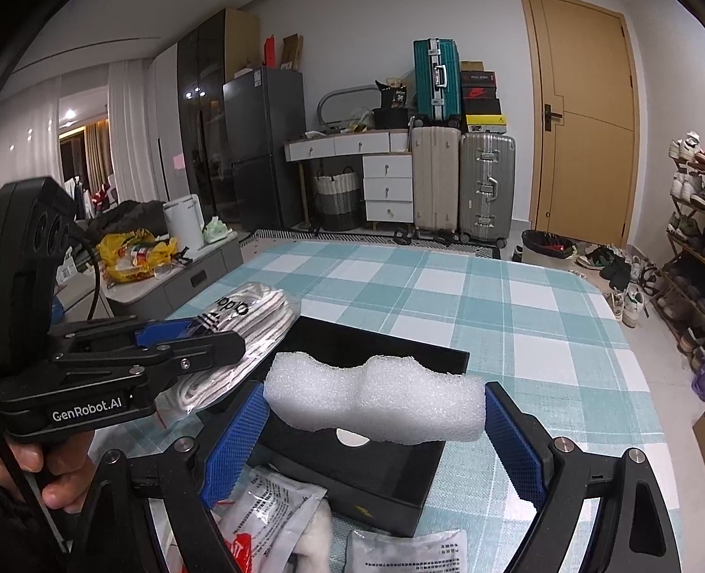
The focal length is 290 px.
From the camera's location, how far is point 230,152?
2.216 m

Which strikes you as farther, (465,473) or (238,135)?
(238,135)

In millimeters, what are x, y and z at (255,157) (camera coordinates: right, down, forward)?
(-815, -1079, 2134)

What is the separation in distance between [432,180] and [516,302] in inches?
60.78

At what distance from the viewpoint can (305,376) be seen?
0.366 feet

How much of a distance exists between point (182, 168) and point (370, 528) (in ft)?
11.428

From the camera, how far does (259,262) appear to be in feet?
1.891

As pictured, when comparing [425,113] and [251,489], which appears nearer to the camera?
[251,489]

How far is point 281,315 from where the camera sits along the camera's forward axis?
0.173m

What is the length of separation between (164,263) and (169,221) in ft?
0.684

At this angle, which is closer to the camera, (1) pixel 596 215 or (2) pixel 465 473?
(2) pixel 465 473

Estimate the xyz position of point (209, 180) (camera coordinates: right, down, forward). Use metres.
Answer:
(-1.496, -1.120, 2.611)

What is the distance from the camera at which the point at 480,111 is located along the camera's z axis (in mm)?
1454

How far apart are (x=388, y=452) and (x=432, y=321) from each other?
0.626 ft

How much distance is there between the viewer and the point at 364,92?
192.1cm

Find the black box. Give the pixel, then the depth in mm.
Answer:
(360, 473), 182 mm

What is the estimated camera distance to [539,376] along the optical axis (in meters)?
0.243

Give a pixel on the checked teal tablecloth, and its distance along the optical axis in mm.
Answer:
(454, 303), 379 mm

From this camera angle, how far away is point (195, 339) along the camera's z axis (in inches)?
5.12
